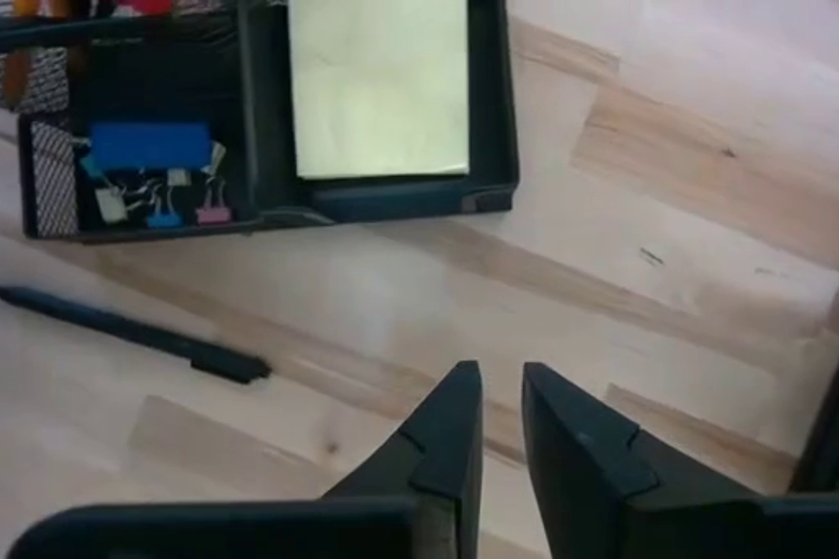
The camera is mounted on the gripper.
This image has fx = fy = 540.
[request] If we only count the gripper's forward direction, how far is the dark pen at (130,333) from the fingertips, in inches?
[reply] Approximately 5.5 in.
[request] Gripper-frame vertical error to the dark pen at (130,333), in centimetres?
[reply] The gripper should go 5.3 cm down.
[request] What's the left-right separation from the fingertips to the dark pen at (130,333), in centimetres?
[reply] For the dark pen at (130,333): 17.2 cm left.
